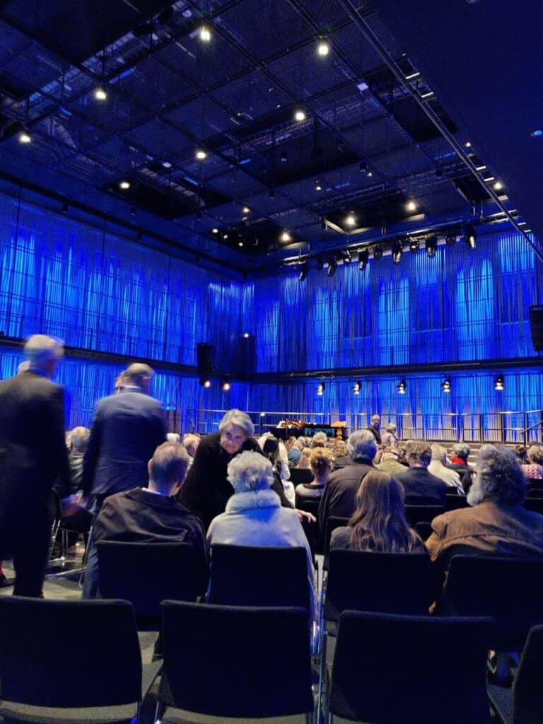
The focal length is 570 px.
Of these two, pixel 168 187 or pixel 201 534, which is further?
pixel 168 187

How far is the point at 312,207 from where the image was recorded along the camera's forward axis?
16625mm

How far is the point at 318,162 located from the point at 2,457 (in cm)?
1258

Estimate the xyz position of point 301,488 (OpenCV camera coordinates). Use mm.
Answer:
(306, 1291, 5762)

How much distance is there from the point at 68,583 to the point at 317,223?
14.3 m

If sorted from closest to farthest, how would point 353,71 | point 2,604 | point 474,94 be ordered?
point 2,604 → point 474,94 → point 353,71

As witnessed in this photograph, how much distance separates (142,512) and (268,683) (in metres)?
1.34

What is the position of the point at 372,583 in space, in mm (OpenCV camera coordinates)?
(542, 1192, 3045)

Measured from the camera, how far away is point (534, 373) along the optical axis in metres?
17.2

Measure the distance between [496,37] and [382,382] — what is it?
16043mm

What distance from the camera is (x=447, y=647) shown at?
192 centimetres

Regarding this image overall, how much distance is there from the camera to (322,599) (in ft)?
11.6

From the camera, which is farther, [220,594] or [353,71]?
[353,71]

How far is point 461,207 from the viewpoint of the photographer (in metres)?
16.6

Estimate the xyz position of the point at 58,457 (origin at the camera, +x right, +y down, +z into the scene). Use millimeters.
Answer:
(-1211, 544, 3219)

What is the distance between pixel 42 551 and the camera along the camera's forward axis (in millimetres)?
3150

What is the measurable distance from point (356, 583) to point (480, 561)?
66cm

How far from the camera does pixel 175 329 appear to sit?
20.2 m

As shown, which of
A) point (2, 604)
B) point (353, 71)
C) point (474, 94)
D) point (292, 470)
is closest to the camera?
point (2, 604)

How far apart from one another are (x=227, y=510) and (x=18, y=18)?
9.48 m

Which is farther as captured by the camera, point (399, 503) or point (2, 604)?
point (399, 503)

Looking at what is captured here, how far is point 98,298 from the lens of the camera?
1783cm

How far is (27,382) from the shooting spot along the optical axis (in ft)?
10.6
